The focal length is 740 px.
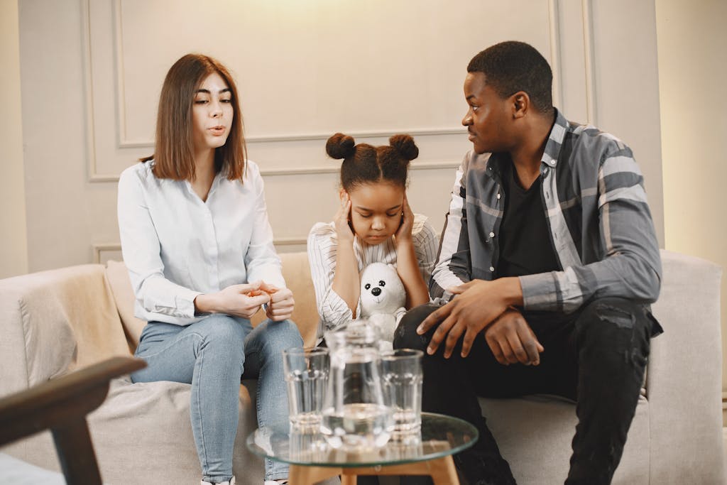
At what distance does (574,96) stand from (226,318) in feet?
5.73

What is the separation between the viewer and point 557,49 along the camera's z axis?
2.88m

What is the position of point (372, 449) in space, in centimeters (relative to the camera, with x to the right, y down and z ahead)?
(1, 31, 109)

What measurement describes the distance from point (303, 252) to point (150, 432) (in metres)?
0.97

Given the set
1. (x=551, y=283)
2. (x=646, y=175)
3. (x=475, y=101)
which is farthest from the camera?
(x=646, y=175)

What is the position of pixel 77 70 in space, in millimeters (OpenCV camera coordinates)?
(-1145, -688, 2965)

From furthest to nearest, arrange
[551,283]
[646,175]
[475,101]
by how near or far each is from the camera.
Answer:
1. [646,175]
2. [475,101]
3. [551,283]

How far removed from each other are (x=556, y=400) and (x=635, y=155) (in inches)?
56.8

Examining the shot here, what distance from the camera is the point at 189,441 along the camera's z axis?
5.98 ft

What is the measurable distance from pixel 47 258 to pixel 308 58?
1.31 meters

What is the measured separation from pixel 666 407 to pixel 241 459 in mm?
1056

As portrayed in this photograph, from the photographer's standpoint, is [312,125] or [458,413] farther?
[312,125]

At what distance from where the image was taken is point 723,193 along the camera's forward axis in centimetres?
297

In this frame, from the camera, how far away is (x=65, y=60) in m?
2.96

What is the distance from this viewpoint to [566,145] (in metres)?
1.83

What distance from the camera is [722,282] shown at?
9.81 feet

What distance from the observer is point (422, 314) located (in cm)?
171

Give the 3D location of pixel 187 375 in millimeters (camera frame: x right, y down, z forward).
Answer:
(-444, 338, 1872)

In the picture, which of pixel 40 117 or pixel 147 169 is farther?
pixel 40 117

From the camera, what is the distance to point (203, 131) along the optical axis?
6.74 ft

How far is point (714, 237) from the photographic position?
9.82ft

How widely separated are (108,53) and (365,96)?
1.04m

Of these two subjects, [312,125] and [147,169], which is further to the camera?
[312,125]
